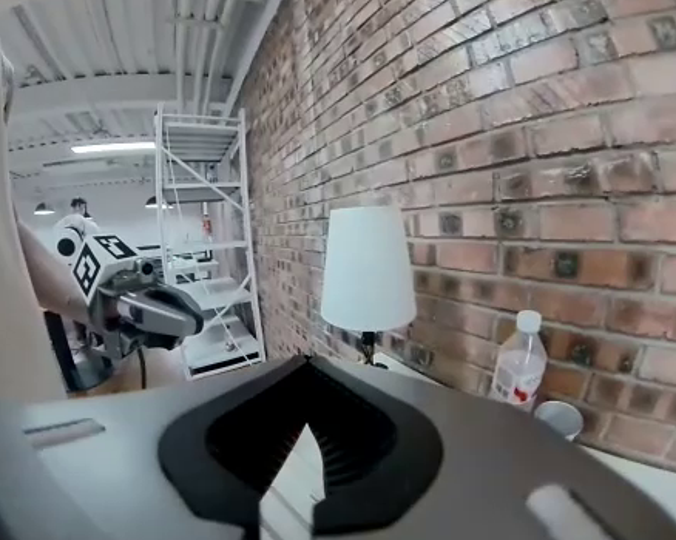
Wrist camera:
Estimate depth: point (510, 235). 34.4 cm
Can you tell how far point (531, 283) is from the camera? 32.7 cm
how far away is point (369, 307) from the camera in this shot 32.8 cm
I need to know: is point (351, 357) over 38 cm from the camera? yes
